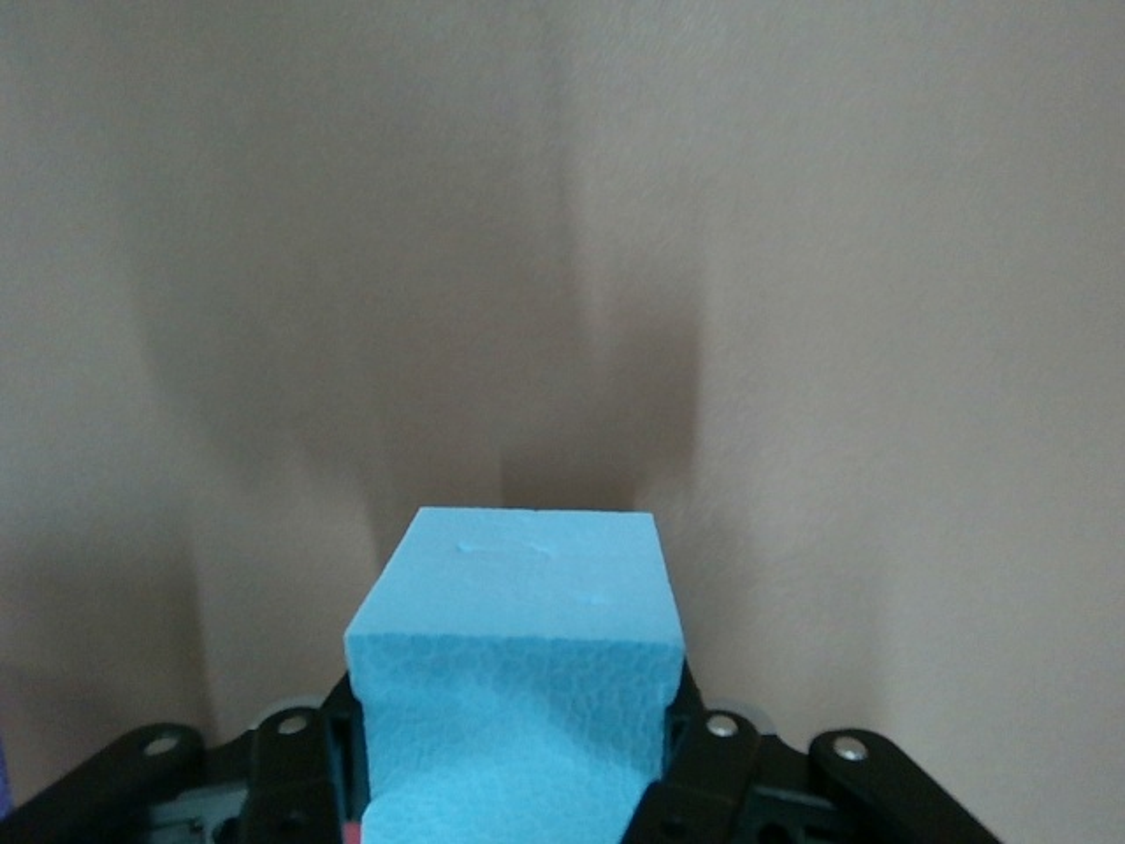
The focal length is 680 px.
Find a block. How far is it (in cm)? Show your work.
Location: (514, 646)
Endpoints: (352, 676), (679, 676)
Apparent span = 679 − 352 = 327 px
Actual span ≈ 5.7 cm
Distance from the camera = focal length × actual span ÷ apparent span = 680 × 5.7 ÷ 327 = 11.9 cm
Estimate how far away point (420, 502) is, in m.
0.19
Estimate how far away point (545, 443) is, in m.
0.19
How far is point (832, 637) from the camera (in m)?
0.20
